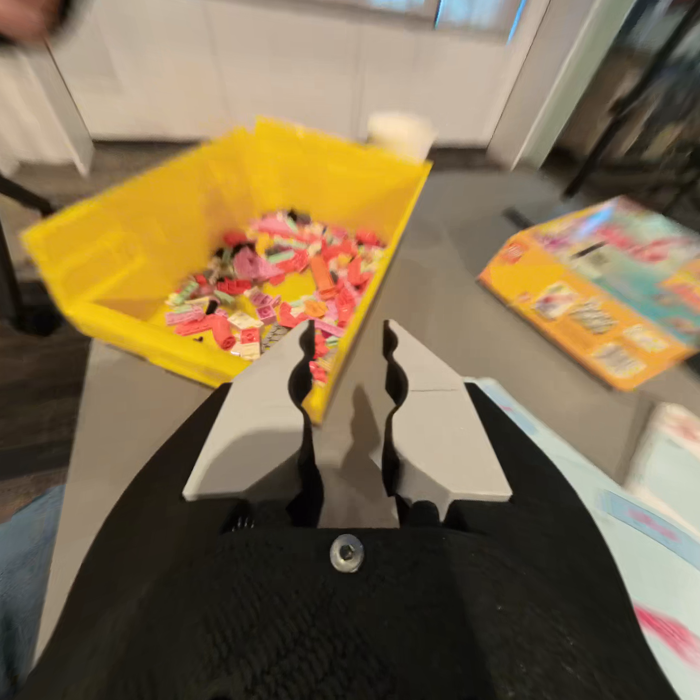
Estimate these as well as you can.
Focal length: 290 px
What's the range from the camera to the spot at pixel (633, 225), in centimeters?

39.3

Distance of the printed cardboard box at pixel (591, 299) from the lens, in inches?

11.6

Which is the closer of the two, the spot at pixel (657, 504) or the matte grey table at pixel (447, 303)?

spot at pixel (657, 504)

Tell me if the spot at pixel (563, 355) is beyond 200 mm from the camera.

Yes.

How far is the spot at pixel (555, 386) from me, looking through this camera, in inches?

11.5

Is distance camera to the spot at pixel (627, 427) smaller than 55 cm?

Yes.

